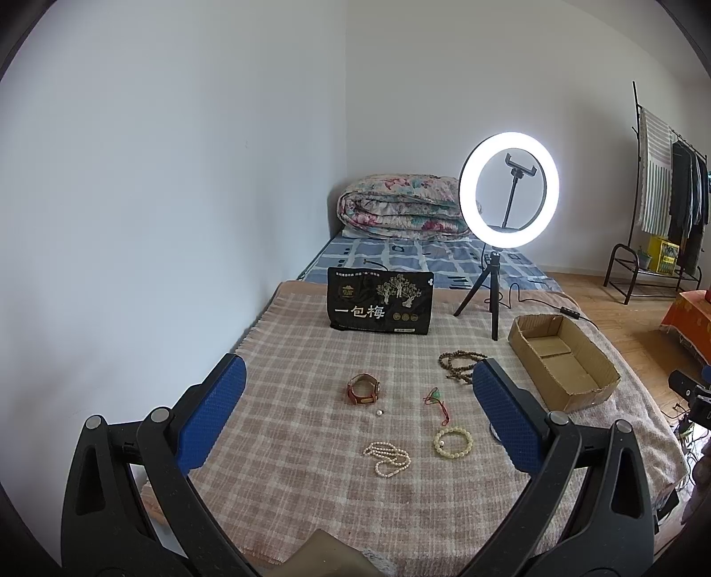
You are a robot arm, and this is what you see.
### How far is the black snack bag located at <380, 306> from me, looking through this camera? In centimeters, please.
The camera is 62.0 centimeters from the black snack bag located at <380, 306>.

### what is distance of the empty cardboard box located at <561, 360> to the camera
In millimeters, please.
Depth: 472 millimeters.

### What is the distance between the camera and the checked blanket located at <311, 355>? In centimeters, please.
Around 55.5 centimeters.

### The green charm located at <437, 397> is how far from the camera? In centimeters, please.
Looks like 43.8 centimeters.

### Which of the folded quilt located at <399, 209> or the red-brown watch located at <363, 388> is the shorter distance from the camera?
The red-brown watch is the nearer one.

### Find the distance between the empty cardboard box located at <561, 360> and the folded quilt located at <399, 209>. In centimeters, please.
Approximately 106.9 centimeters.

